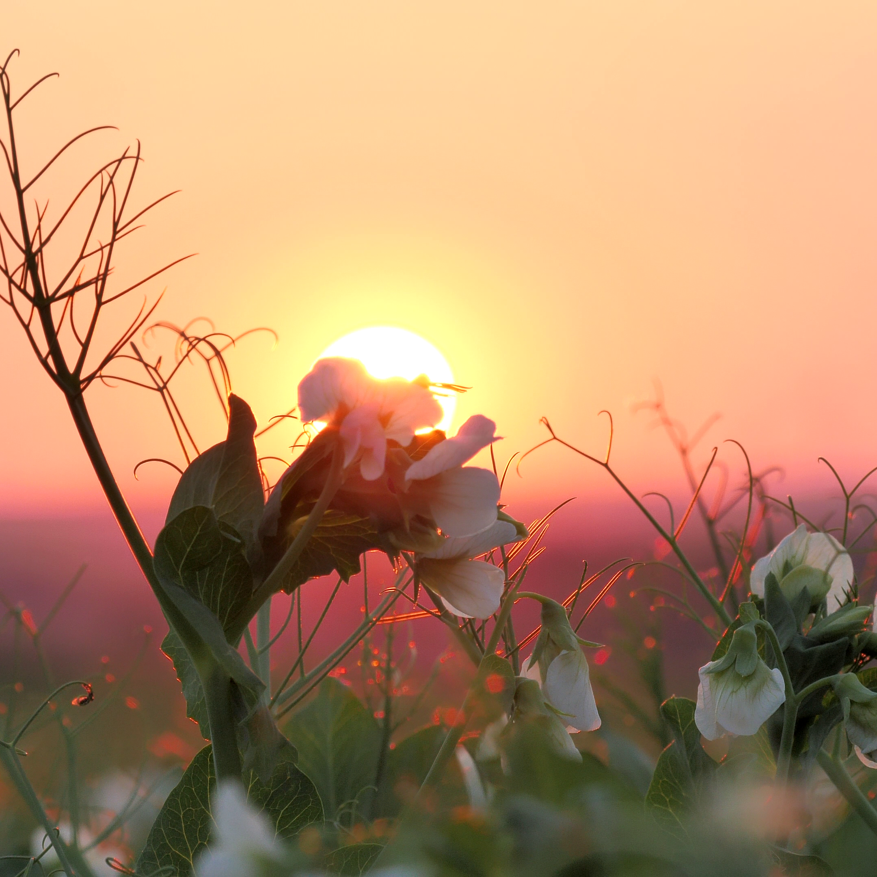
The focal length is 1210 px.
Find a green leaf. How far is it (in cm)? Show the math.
Location: (207, 660)
Opposite edges: (157, 567), (244, 727)
Span in the image = √((244 - 157)² + (727 - 567)²) = 182 px
Physical span ≈ 3.6 cm
Depth = focal length · physical span / span in the image = 1210 · 3.6 / 182 = 23.9 cm
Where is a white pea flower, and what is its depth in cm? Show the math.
Location: (366, 409)
Opposite edges: (300, 384), (435, 425)
Span in the image = √((435 - 300)² + (425 - 384)²) = 141 px
Physical span ≈ 2.8 cm
Depth = focal length · physical span / span in the image = 1210 · 2.8 / 141 = 24.0 cm
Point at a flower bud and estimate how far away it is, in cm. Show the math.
Location: (562, 668)
Opposite edges: (541, 595), (581, 729)
Span in the image = √((581 - 541)² + (729 - 595)²) = 140 px
Physical span ≈ 3.1 cm
Depth = focal length · physical span / span in the image = 1210 · 3.1 / 140 = 26.8 cm
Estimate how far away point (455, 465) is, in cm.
24.6
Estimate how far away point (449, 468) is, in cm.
24.7
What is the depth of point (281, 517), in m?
0.257
